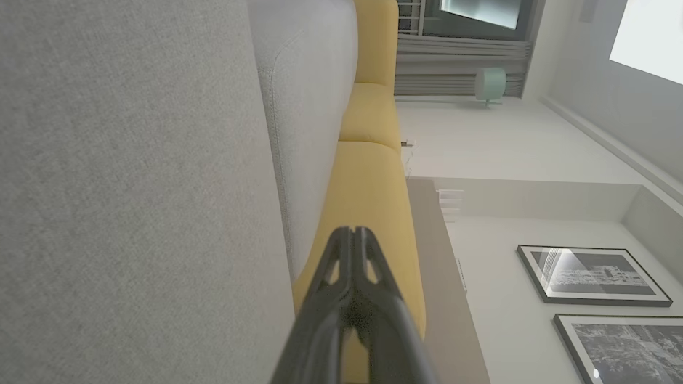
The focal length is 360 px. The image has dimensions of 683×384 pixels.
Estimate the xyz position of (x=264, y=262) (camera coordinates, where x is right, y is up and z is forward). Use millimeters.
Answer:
(-87, -79, 398)

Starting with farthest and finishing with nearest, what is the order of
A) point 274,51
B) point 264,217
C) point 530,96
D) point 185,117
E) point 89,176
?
point 530,96
point 274,51
point 264,217
point 185,117
point 89,176

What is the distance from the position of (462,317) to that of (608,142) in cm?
225.9

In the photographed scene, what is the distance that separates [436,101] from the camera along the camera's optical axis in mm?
3696

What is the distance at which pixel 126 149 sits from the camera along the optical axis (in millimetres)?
180

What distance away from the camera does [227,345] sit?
29.8 centimetres

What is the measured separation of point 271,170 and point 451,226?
1.92 metres

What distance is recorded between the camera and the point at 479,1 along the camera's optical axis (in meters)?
3.69

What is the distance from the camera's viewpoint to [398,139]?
2.04 m

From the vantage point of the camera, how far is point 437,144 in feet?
8.68

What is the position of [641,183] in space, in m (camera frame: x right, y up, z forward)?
(1.800, 0.055, 2.032)

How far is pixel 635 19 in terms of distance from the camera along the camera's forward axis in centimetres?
250.2

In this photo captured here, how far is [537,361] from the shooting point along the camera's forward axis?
4.392 ft

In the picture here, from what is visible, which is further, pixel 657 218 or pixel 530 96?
pixel 530 96

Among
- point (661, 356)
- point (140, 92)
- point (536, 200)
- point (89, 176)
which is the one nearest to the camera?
point (89, 176)

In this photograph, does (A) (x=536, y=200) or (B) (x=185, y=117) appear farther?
(A) (x=536, y=200)

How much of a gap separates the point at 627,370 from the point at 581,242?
0.89 metres

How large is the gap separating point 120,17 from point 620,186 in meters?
2.58

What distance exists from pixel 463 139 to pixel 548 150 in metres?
0.60

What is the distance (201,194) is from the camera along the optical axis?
0.25 m

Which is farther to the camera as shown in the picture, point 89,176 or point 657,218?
point 657,218

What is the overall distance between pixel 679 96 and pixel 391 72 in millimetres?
1925

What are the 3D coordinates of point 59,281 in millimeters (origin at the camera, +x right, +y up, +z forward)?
(-116, -37, 143)
